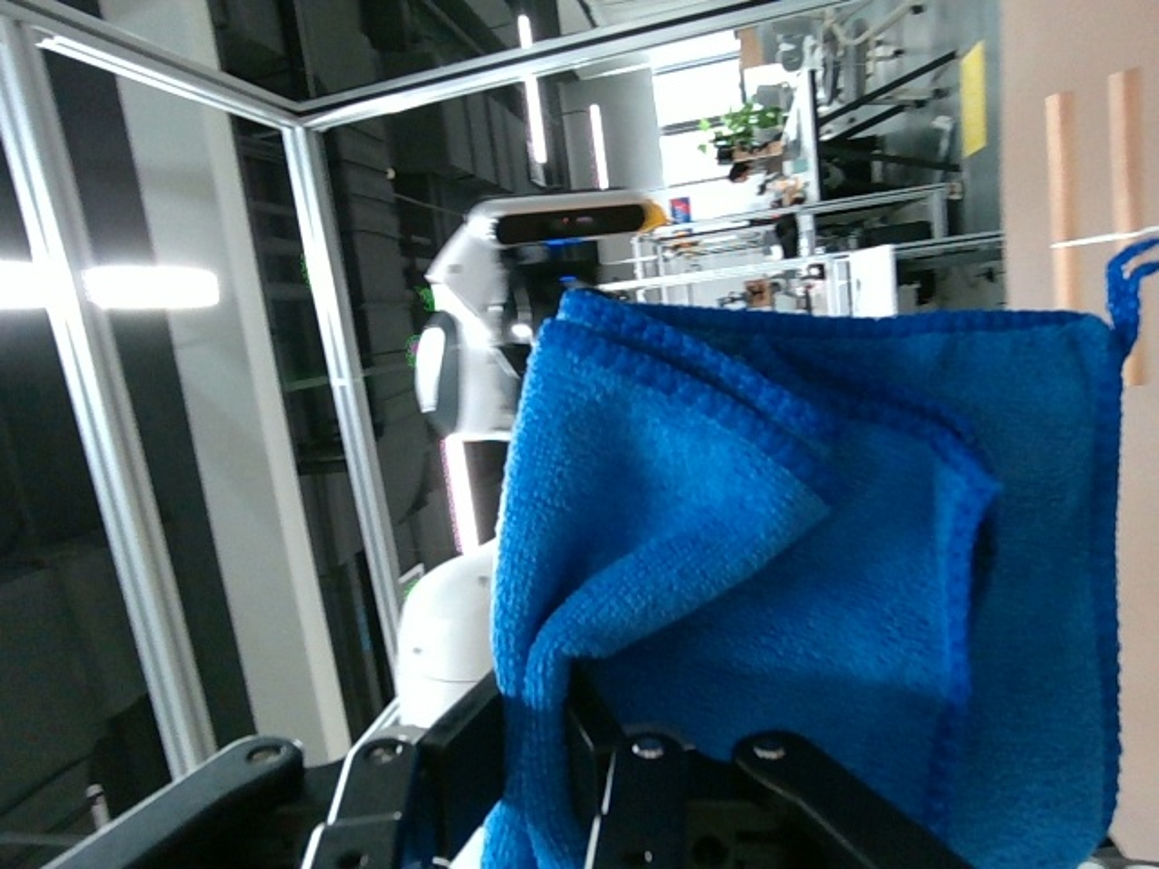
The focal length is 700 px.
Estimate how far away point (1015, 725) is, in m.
0.14
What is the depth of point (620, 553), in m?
0.13
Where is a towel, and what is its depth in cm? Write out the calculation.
Position in the image: (815, 598)
Endpoints: (500, 556), (1114, 556)
Span in the image = 1114 - 500 = 614 px
Physical span ~ 12.4 cm
Distance from the camera = focal length * physical span / span in the image = 700 * 12.4 / 614 = 14.1 cm
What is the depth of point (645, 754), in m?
0.10
